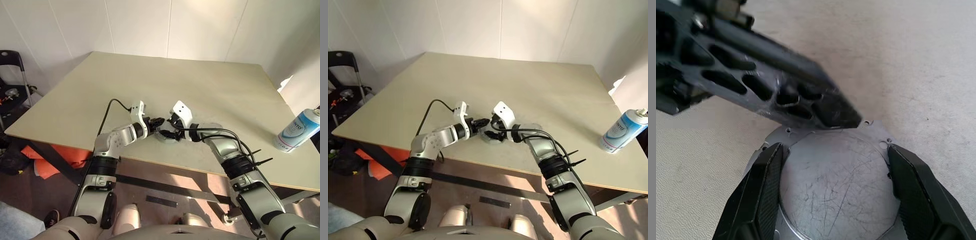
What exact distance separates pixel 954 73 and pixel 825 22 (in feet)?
0.437

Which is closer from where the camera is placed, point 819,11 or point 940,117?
point 940,117

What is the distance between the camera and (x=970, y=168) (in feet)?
0.408

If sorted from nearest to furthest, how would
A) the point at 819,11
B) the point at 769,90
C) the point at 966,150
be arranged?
the point at 769,90 → the point at 966,150 → the point at 819,11

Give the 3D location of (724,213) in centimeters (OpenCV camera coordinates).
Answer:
(-2.8, 2.9, 6.3)

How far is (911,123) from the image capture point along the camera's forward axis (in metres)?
0.145

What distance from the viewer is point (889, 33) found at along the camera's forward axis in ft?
0.688

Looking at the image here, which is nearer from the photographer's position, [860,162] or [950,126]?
[860,162]

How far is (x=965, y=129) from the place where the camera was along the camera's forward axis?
0.466 ft

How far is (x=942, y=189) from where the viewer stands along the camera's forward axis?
0.069 meters

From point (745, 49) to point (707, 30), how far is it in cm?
1.4

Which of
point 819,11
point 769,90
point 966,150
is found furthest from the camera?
point 819,11

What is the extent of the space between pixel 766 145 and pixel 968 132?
0.133 meters

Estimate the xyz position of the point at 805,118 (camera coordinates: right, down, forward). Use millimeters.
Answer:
(-5, -1, 94)

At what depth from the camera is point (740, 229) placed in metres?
0.059

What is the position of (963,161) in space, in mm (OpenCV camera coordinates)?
(90, 26, 127)

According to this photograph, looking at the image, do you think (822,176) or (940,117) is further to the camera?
(940,117)

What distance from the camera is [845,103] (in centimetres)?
8.3

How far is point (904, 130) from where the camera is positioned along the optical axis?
0.463 ft

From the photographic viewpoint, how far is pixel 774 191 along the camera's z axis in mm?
83

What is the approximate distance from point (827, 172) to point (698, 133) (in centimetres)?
10.0

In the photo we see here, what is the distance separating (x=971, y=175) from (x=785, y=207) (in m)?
0.110

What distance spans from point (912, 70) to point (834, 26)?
9.1cm
